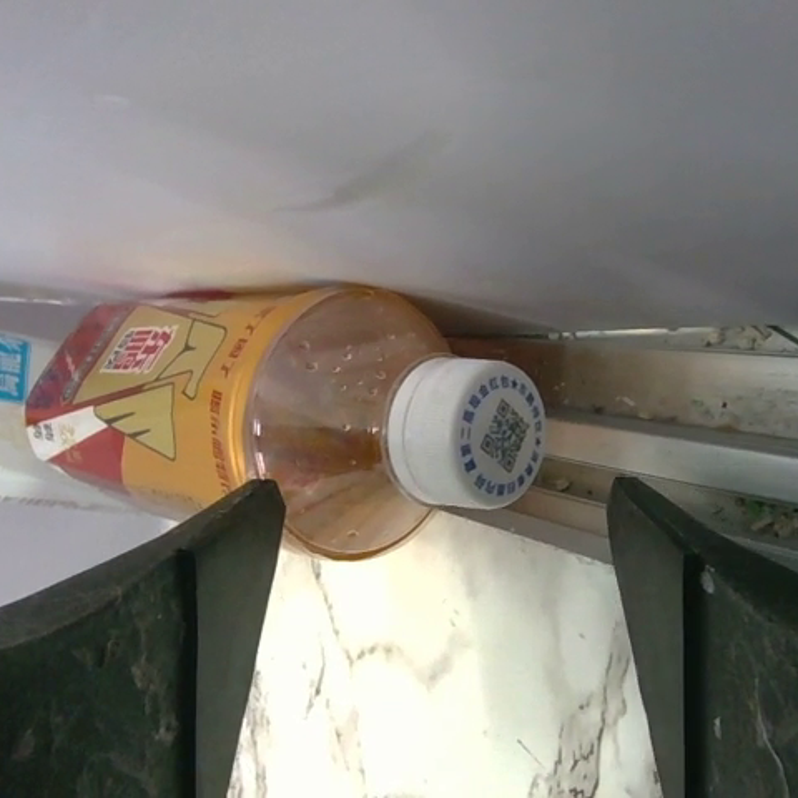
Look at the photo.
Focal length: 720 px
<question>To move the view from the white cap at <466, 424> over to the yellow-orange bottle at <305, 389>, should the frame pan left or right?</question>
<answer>left</answer>
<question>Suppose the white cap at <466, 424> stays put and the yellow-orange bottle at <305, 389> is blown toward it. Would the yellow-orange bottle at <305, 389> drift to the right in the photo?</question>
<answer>yes</answer>
